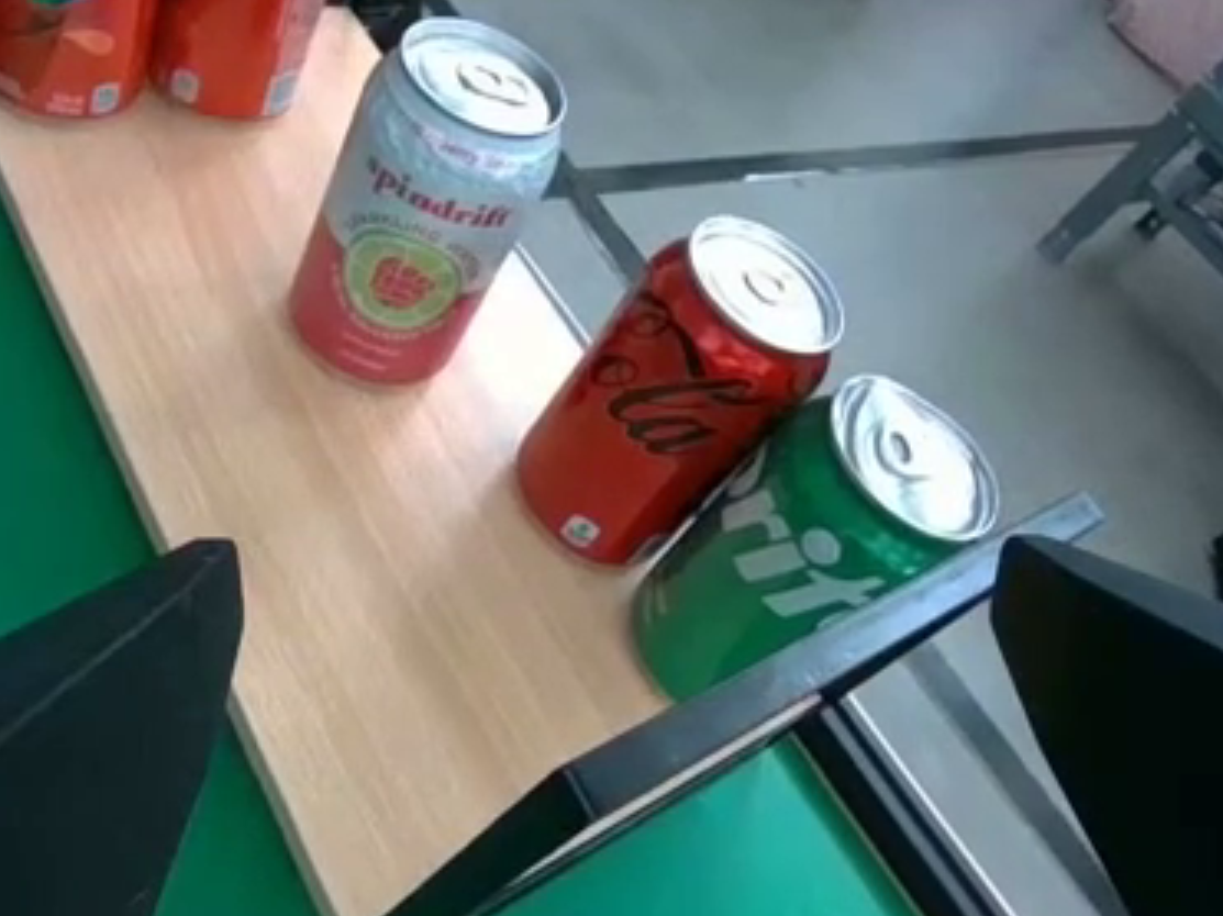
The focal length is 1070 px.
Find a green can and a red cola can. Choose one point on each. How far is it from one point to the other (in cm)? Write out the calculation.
Green can: at (865, 489), depth ≈ 28.5 cm
Red cola can: at (713, 354), depth ≈ 31.1 cm
Gap across the image ≈ 5.2 cm
Depth gap = 31.1 - 28.5 = 2.6 cm
Total distance = √(gap across the image² + depth gap²) = √(5.2² + 2.6²) = 5.8 cm
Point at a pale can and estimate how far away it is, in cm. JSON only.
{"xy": [440, 176], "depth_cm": 32.1}
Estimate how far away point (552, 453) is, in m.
0.37
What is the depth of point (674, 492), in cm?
35.0
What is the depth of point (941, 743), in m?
1.59
